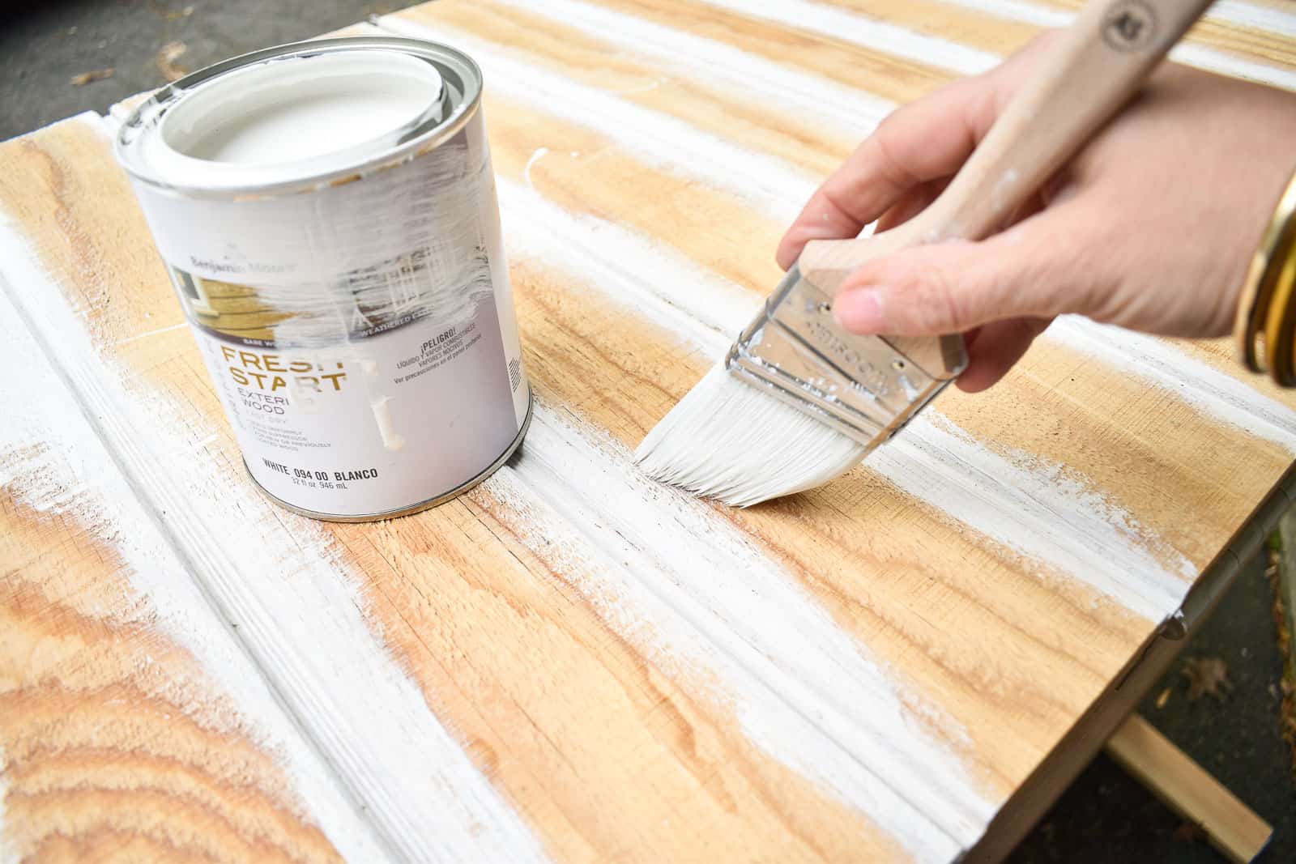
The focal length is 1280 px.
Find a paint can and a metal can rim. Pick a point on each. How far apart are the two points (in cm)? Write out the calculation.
Paint can: at (341, 266), depth ≈ 34.9 cm
Metal can rim: at (327, 176), depth ≈ 33.0 cm
Offset across the image ≈ 2.1 cm
Depth offset = 34.9 - 33.0 = 1.9 cm
Straight-line distance = sqrt(offset across the image^2 + depth offset^2) = sqrt(2.1^2 + 1.9^2) = 2.8 cm
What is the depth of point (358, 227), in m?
0.345
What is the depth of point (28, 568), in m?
0.410
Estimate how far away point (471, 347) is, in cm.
39.3
